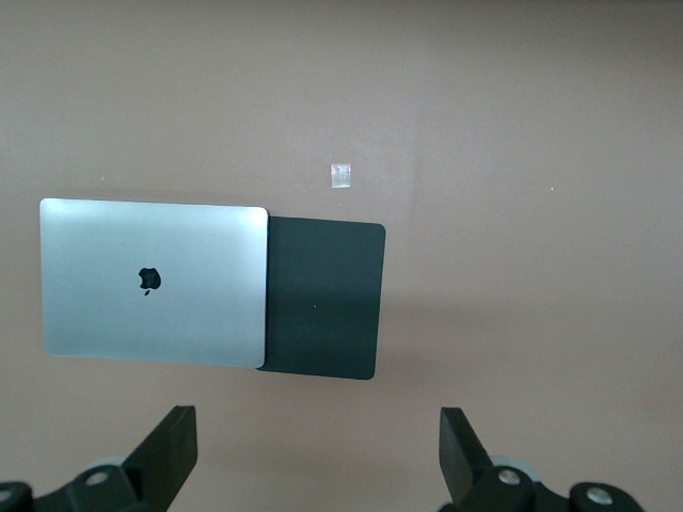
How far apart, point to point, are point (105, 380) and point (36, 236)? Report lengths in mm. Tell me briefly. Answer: ~217 mm
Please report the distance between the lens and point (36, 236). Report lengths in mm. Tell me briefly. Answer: Looks like 554 mm.
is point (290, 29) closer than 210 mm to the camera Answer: no
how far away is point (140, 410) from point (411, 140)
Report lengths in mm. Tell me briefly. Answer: Around 517 mm, point to point.
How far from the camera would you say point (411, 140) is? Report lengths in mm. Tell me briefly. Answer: Roughly 515 mm.
